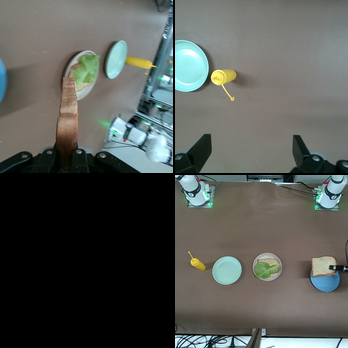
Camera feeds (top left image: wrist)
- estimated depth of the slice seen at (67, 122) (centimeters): 12.2
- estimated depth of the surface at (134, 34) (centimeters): 85.9
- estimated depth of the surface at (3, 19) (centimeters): 27.8
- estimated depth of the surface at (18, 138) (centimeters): 41.8
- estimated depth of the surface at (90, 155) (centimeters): 11.9
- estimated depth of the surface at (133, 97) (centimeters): 143.5
